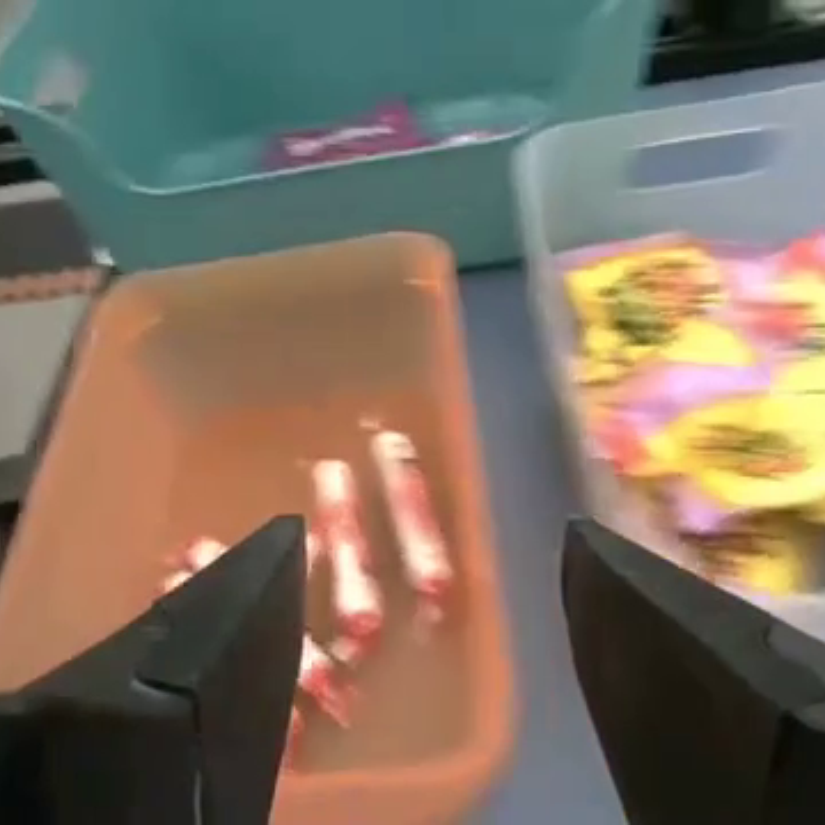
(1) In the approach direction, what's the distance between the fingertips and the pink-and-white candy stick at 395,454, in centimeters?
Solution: 15 cm.
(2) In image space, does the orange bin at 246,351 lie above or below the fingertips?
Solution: Above.
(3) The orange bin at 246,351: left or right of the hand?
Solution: Left.
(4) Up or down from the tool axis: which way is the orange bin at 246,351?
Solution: Down.
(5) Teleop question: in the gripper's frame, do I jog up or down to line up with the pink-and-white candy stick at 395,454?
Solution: Down.
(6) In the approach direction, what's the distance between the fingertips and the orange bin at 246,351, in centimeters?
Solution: 18 cm.
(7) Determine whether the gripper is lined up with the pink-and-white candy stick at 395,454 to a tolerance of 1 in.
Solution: No.
